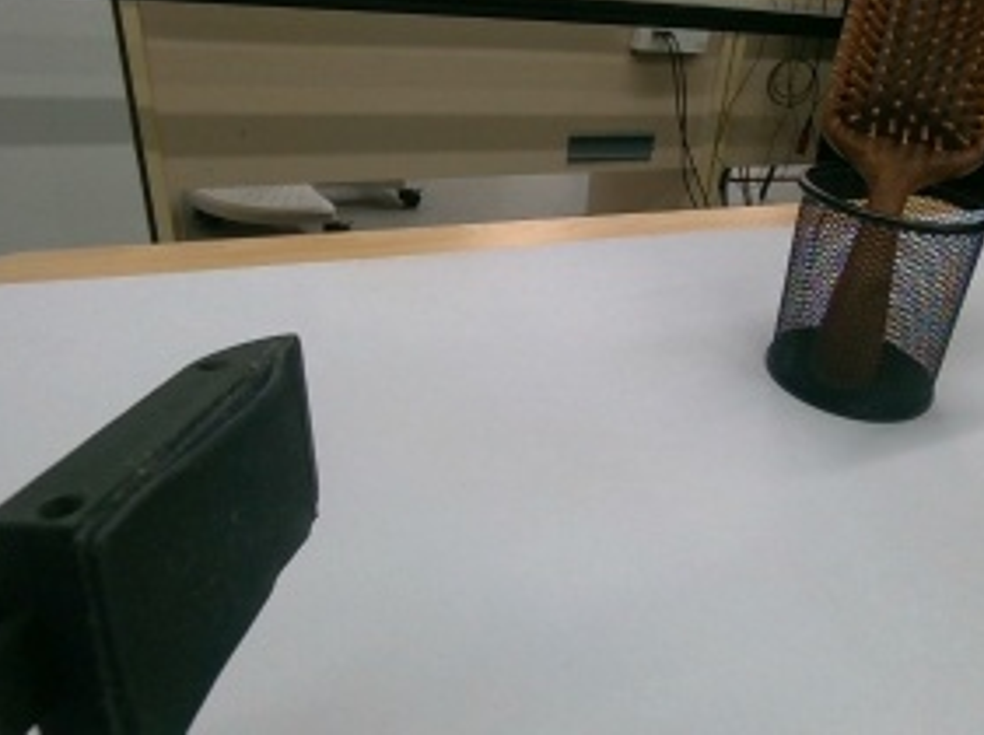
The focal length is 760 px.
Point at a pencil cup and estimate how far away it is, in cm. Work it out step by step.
Pixel: (877, 267)
Opposite edges: (784, 277), (958, 317)
Size in pixels = √((958 − 784)² + (317 − 277)²) = 179 px
True size ≈ 7.8 cm
Distance from the camera = focal length × true size ÷ size in pixels = 760 × 7.8 ÷ 179 = 33.1 cm
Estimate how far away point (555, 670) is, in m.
0.215
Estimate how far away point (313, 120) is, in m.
1.376
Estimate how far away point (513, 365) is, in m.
0.363
